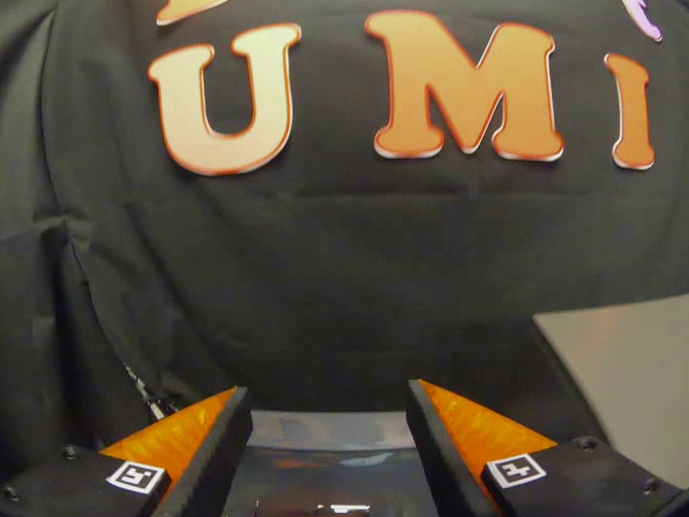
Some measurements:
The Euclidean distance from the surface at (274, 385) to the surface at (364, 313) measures 36.0 cm.
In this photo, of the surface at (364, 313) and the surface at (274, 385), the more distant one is the surface at (274, 385).
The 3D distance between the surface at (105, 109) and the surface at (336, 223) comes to 61.5 cm.
